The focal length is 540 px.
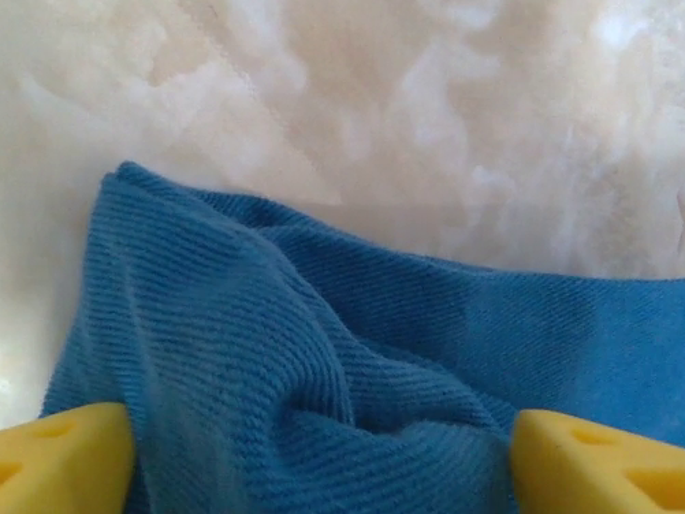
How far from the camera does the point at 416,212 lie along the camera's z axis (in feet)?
0.49

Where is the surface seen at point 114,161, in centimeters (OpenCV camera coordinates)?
(-4.6, -1.9, 10.5)

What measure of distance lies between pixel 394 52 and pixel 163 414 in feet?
0.32

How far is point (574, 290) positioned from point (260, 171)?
0.10 m

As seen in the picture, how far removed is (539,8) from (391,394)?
0.12m

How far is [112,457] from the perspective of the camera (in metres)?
0.09

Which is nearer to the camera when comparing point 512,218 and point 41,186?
point 41,186

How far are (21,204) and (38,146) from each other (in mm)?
11

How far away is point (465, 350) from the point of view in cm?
14.5

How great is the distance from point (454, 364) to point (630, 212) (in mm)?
110

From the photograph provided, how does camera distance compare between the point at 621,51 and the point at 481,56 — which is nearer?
the point at 481,56

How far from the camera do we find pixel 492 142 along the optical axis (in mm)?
158

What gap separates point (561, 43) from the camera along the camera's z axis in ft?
0.53

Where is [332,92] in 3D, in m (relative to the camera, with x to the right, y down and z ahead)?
(-0.002, -0.039, 0.126)

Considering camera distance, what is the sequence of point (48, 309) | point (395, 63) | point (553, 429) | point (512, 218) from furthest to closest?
point (512, 218) → point (395, 63) → point (48, 309) → point (553, 429)

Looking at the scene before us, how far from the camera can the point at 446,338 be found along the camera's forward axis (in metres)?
0.14

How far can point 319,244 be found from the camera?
0.415ft

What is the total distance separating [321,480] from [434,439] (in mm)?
19

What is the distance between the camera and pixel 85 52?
97 millimetres

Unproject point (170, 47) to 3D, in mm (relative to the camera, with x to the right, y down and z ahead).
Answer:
(-34, -42, 104)

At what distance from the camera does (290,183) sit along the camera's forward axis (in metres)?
0.13

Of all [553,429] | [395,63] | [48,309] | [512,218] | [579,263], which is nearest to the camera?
[553,429]

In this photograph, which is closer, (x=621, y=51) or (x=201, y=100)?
(x=201, y=100)
